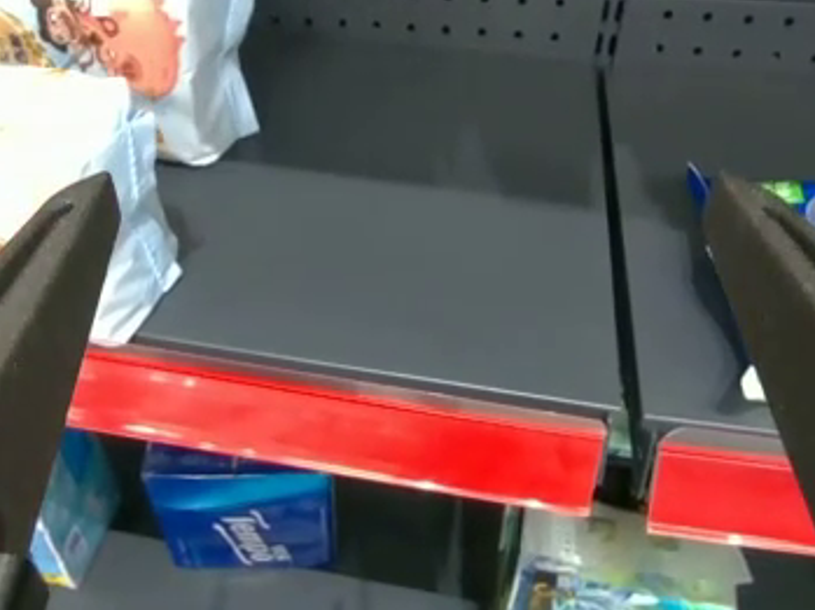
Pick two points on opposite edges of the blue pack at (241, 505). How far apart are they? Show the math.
Physical span ≈ 13.6 cm
Edge pixels: (152, 505), (330, 505)
Apparent span = 330 - 152 = 178 px
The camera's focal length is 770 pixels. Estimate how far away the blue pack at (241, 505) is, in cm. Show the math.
Depth = focal length · physical span / apparent span = 770 · 13.6 / 178 = 58.8 cm
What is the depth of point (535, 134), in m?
0.458
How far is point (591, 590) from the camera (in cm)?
46.6
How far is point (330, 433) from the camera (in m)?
0.326
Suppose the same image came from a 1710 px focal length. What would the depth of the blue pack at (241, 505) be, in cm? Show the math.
Depth = focal length · physical span / apparent span = 1710 · 13.6 / 178 = 130.7 cm
